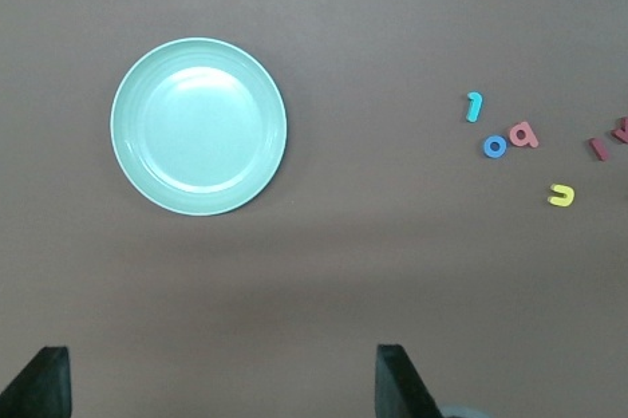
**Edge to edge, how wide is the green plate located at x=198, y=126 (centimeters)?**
About 19.9 cm.

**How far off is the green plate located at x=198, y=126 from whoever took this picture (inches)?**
About 23.5 in.

